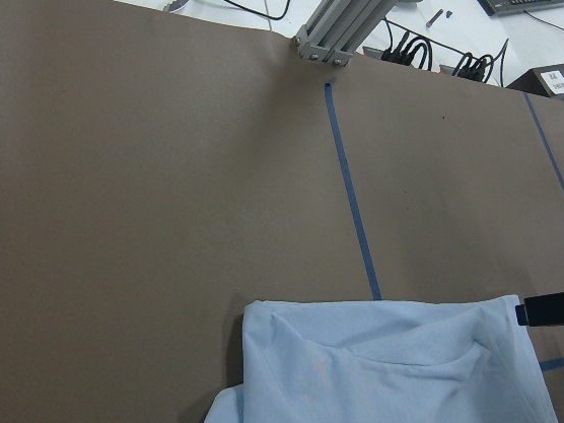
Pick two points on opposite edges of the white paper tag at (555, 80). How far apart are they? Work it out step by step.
Actual size ≈ 4.9 cm
Opposite edges: (549, 71), (563, 92)
Apparent size = √((563 − 549)² + (92 − 71)²) = 25 px
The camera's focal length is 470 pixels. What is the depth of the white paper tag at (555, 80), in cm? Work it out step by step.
Distance = focal length × actual size ÷ apparent size = 470 × 4.9 ÷ 25 = 92.1 cm
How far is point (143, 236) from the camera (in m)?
0.378
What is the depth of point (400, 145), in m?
0.568
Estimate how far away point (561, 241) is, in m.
0.631
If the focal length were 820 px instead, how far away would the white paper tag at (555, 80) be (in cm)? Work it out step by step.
Distance = focal length × actual size ÷ apparent size = 820 × 4.9 ÷ 25 = 160.7 cm
